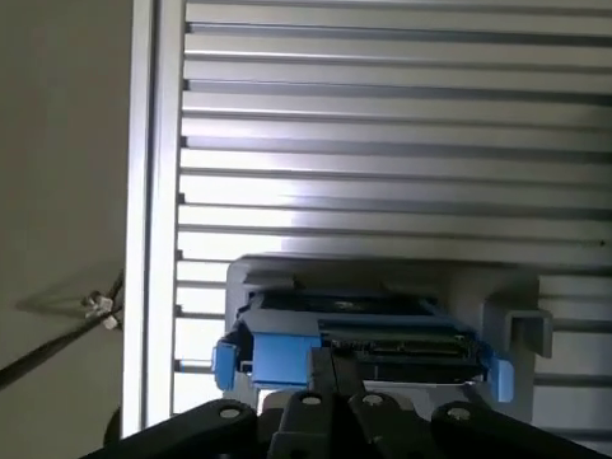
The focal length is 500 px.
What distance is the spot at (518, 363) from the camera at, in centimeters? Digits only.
35.3

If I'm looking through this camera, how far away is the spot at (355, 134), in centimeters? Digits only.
34.7

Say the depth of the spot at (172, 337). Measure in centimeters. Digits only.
35.6

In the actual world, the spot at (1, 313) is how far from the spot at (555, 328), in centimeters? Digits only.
122.3

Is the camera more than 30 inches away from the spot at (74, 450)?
Yes

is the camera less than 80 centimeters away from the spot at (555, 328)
Yes

